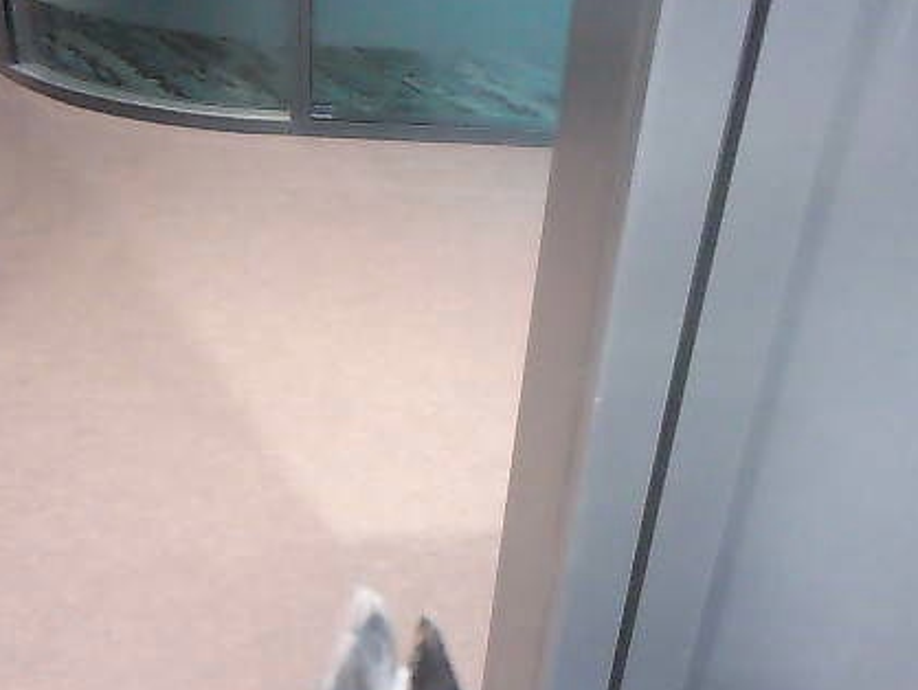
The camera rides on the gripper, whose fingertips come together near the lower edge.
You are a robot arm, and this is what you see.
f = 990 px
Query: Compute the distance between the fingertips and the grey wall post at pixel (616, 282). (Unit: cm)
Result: ~18.7 cm
